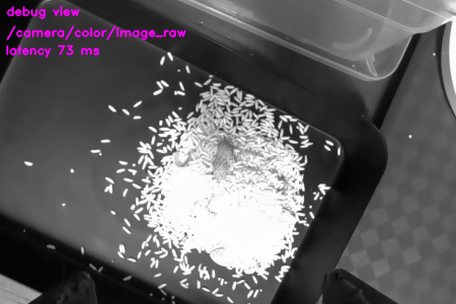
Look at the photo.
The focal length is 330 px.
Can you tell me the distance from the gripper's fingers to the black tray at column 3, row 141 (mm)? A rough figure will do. 209
